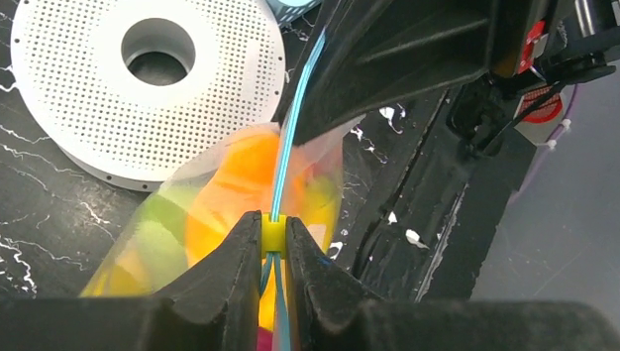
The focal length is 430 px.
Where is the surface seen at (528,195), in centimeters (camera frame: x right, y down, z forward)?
(24.8, 2.3, 50.5)

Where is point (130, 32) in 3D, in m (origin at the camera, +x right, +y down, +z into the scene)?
(-0.137, -0.109, 0.315)

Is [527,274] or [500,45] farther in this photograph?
[527,274]

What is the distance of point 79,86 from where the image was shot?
28.9 centimetres

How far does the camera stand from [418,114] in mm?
471

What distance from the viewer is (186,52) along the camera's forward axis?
34.8cm

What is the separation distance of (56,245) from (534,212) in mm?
489

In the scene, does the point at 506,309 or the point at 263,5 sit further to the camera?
the point at 263,5

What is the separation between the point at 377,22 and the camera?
0.465 ft

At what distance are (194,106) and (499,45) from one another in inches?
8.76

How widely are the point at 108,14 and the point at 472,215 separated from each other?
0.398 m

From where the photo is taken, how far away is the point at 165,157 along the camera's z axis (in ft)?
0.995

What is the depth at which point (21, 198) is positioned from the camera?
0.321m

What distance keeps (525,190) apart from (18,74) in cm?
50.6

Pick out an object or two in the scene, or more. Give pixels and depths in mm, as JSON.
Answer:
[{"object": "narrow teal-blue zipper strip", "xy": [292, 124], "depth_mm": 150}, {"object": "small yellow slider", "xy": [273, 234], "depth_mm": 132}]

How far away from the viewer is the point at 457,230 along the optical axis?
46.2 cm

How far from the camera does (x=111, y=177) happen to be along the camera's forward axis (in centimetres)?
30.8
